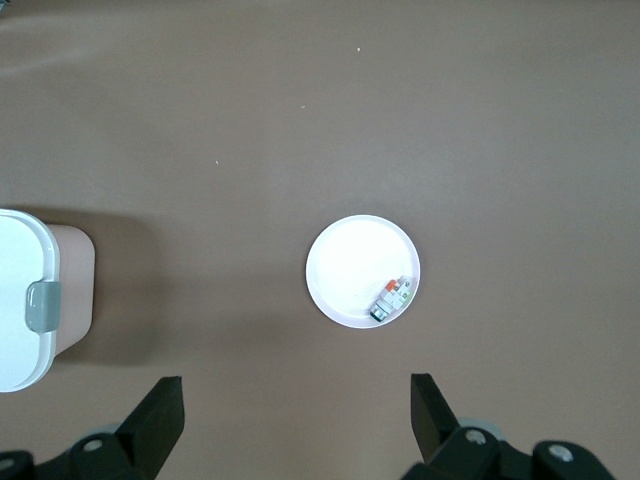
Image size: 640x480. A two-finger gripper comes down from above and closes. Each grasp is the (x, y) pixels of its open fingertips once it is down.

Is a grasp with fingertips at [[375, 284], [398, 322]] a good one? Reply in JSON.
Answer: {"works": true}

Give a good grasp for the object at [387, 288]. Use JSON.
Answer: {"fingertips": [[390, 248], [411, 232]]}

